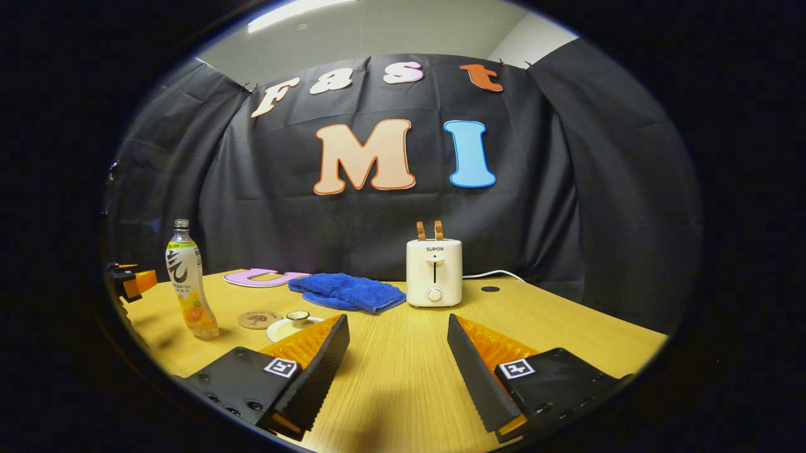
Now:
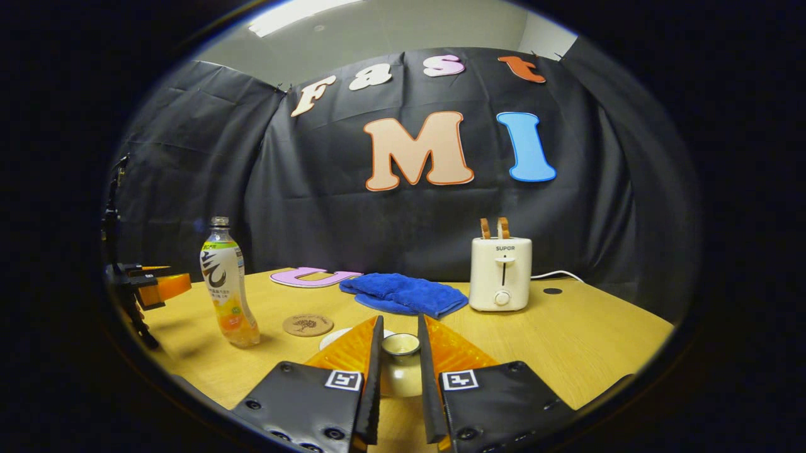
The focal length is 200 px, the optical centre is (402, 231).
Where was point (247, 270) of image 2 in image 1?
[204, 269]
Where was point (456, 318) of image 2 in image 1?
[394, 313]
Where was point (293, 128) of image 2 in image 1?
[251, 129]
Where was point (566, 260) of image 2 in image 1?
[504, 260]
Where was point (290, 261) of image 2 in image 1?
[242, 262]
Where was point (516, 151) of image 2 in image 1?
[458, 158]
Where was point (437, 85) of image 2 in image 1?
[393, 93]
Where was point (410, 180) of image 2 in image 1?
[355, 185]
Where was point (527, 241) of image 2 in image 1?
[458, 243]
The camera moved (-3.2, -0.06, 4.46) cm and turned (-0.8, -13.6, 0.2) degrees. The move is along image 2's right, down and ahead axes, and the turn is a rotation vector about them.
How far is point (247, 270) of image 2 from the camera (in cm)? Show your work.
Same point in image 1: (204, 269)
Lens distortion: too large to triangulate
Estimated depth: about 80.9 cm
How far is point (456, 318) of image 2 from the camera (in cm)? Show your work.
Same point in image 1: (394, 313)
Lens distortion: too large to triangulate
Estimated depth: about 37.0 cm
